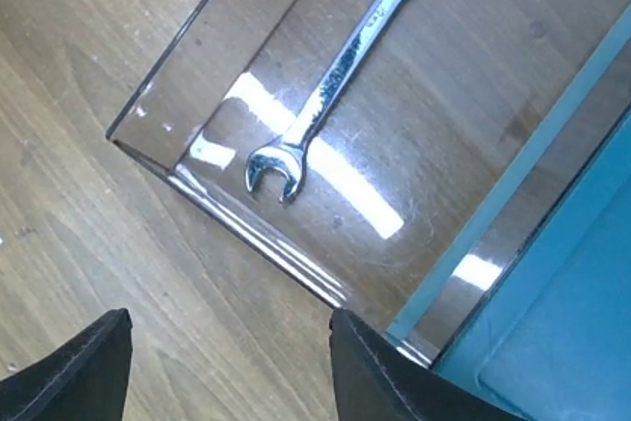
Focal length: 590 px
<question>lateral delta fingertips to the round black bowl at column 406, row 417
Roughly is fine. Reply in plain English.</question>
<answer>I don't see the round black bowl anywhere in the frame.</answer>
